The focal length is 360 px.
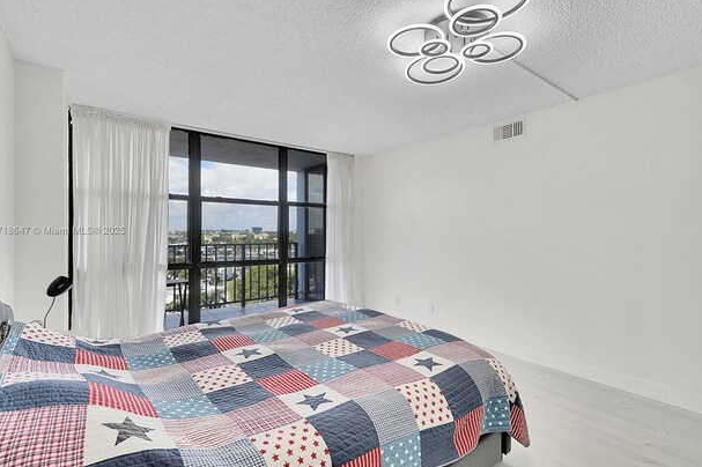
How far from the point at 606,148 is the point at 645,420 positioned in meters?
2.02

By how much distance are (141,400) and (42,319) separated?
1.91 m

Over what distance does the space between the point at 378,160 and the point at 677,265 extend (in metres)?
3.46

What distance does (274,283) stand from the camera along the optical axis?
4.76 meters

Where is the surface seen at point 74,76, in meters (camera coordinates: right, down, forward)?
(-2.05, -1.16, 2.62)

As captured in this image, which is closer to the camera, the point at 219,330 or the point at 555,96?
the point at 219,330

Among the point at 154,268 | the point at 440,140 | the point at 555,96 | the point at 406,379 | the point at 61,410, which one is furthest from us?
the point at 440,140

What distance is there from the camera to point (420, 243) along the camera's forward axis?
4.55m

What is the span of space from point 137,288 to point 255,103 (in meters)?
2.14

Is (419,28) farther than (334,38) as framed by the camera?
No

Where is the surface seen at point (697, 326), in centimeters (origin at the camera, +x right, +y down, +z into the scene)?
(241, 65, 252)

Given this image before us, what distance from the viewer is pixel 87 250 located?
10.8ft

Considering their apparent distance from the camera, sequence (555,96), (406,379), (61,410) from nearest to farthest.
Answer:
1. (61,410)
2. (406,379)
3. (555,96)

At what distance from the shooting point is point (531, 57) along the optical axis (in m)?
2.36

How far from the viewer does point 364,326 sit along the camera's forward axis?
239cm

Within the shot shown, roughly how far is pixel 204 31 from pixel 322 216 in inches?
130

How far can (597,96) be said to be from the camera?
2999 mm

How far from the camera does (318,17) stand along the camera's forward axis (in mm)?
1914

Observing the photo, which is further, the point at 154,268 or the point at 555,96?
the point at 154,268

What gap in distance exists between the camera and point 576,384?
9.67 feet

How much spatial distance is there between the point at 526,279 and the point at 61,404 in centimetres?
353

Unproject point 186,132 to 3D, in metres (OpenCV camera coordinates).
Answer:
(-1.83, -1.12, 3.95)

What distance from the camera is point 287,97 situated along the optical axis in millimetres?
3012
